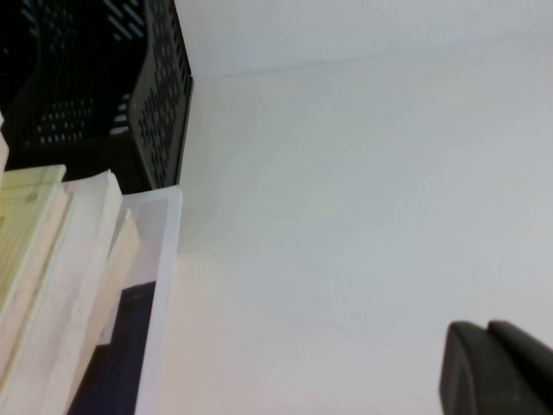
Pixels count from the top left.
the surface at [69, 396] distance to camera: 9.2 in.
viewer distance to the surface at [384, 161]: 16.7 in.
farther of the surface at [380, 89] and the surface at [227, 245]: The surface at [380, 89].
distance from the surface at [496, 211] to the surface at [69, 396]: 11.4 in.
measured depth of the surface at [148, 327]: 10.6 in.
the surface at [90, 228] depth from viewpoint: 10.7 in.
